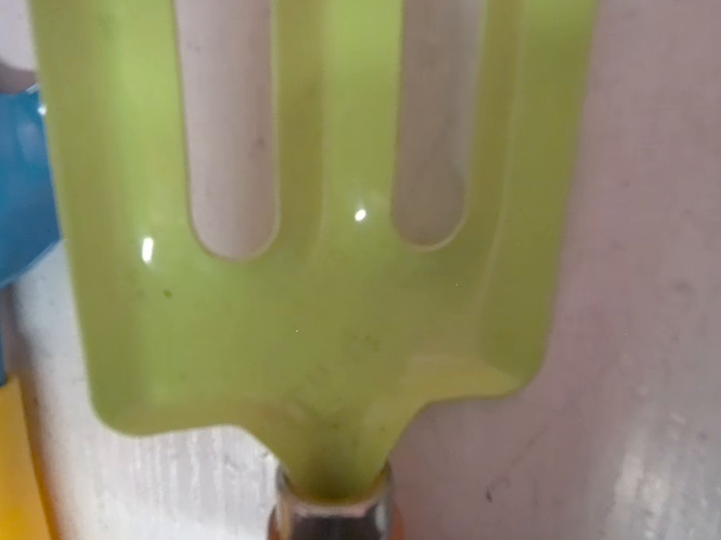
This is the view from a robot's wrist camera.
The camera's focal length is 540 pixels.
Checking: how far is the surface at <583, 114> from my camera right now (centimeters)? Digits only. 8.3
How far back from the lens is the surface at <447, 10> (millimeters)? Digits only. 84
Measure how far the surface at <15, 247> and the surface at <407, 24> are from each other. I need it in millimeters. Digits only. 85
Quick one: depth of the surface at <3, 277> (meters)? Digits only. 0.106
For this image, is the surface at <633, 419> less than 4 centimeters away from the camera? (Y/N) N
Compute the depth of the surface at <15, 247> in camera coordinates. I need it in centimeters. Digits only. 10.6
